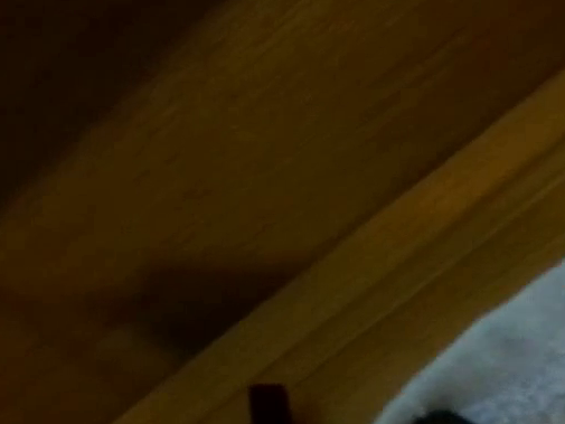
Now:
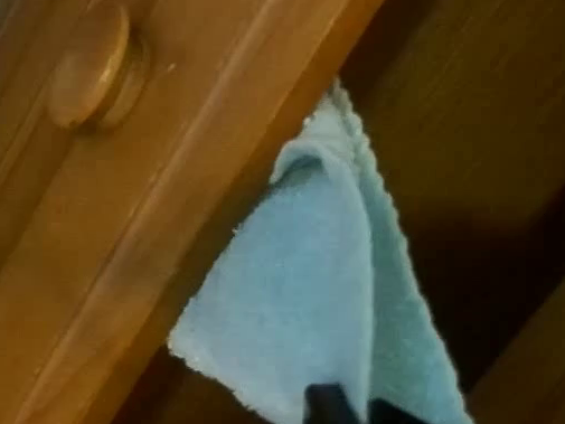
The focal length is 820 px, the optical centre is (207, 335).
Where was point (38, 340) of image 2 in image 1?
out of view
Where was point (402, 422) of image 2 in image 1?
on the gripper
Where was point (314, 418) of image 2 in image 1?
on the gripper
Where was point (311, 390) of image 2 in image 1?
on the gripper
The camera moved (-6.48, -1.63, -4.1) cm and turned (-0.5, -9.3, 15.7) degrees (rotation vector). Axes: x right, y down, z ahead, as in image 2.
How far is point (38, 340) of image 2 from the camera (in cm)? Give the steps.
Same point in image 1: out of view, so can't triangulate
Estimated depth ≈ 27.9 cm
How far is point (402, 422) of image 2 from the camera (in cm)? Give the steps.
Same point in image 1: it moves with the camera, so can't triangulate
Estimated depth ≈ 15.1 cm
